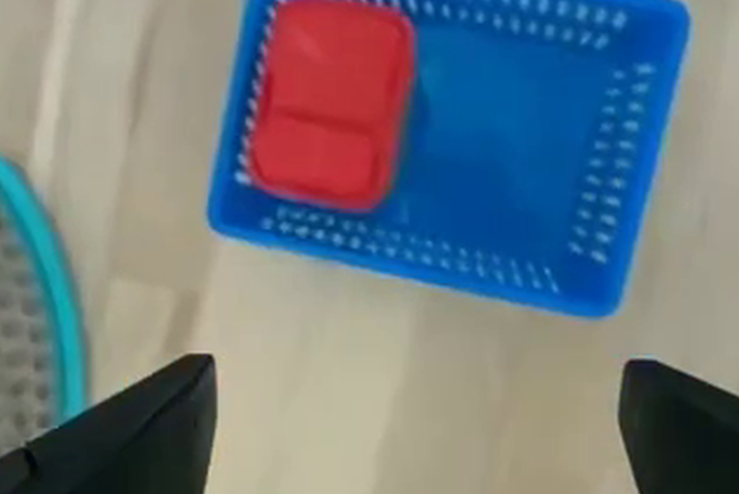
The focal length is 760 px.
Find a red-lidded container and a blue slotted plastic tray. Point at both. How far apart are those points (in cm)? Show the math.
Red-lidded container: at (342, 50), depth ≈ 24.3 cm
Blue slotted plastic tray: at (550, 50), depth ≈ 31.4 cm
Offset in the image plane ≈ 8.8 cm
Depth offset = 31.4 − 24.3 = 7.1 cm
Straight-line distance = √(offset in the image plane² + depth offset²) = √(8.8² + 7.1²) = 11.3 cm
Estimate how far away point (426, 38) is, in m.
0.32
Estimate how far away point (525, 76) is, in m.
0.32
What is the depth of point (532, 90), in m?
0.32
